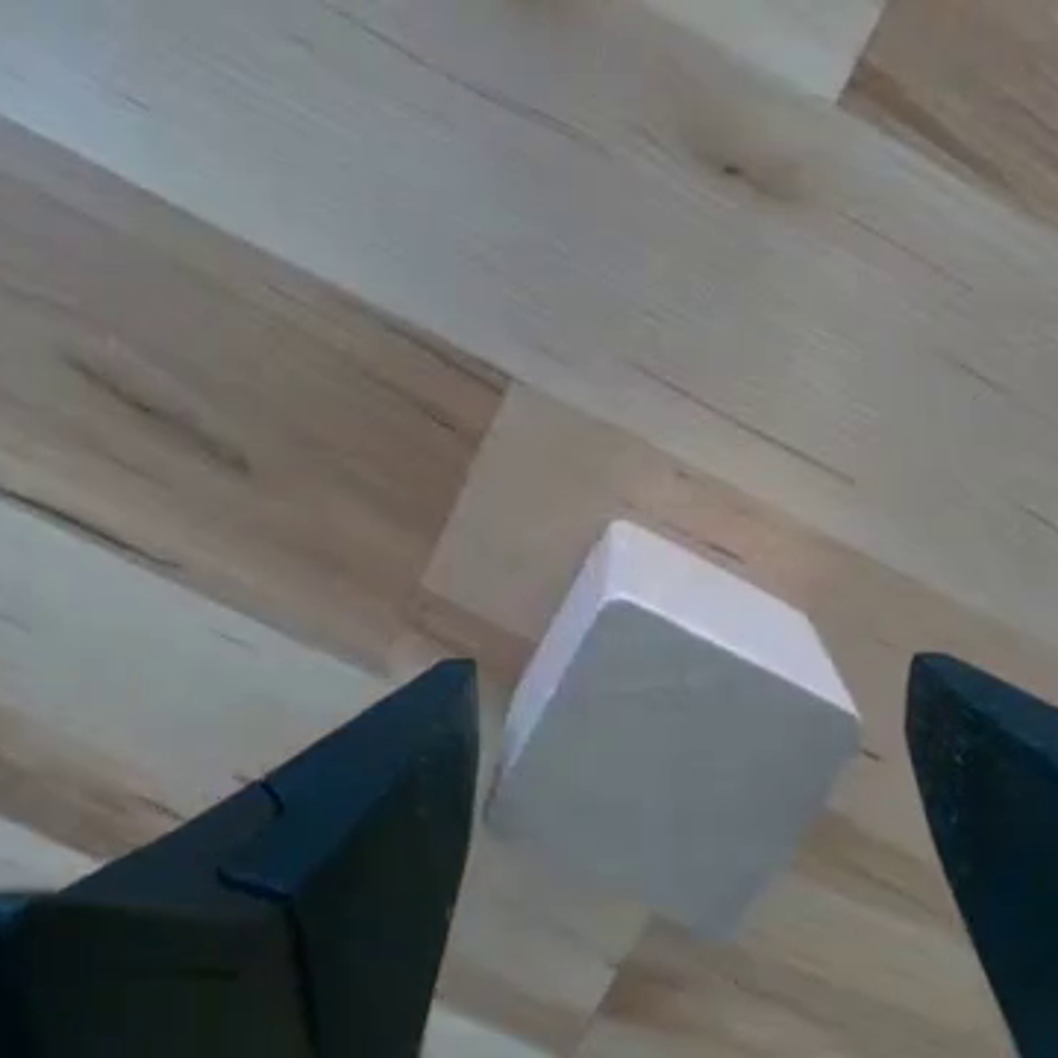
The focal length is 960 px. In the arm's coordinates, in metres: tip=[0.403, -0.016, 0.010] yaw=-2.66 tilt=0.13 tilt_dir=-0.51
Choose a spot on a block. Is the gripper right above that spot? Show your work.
Block: at (686, 718)
Going straight down, the gripper lands at: (707, 696)
Offset right in the image ~ -0.003 m
Offset up in the image ~ 0.004 m
Image right, in the arm's axes = (cos(yaw), sin(yaw)) = (cos(-2.66), sin(-2.66)) = (-0.886, -0.463)
Image up, in the arm's axes = (-sin(yaw), cos(yaw)) = (0.463, -0.886)
Move = offset right * image right + offset up * image up = -0.003 * (-0.886, -0.463) + 0.004 * (0.463, -0.886) = (0.005, -0.002) m
Target = tip + move = (0.403, -0.016) + (0.005, -0.002) = (0.408, -0.018) m
Length of the move = sqrt(0.005**2 + (-0.002)**2) = 0.005 m
Lined up (within 0.02 m)? 0.005 < 0.02, so yes
